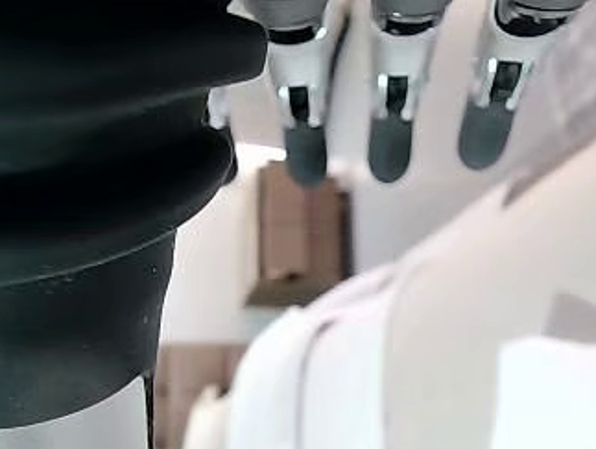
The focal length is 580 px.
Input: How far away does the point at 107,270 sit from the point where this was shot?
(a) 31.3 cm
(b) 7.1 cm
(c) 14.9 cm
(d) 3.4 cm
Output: b
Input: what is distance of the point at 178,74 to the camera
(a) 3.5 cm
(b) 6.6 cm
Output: b
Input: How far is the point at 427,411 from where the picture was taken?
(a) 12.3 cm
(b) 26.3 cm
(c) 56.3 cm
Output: c
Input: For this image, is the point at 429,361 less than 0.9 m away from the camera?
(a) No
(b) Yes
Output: b
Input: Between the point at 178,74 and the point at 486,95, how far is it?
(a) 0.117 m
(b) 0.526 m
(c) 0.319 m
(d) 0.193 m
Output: a
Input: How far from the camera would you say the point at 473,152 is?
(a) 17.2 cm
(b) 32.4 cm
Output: a
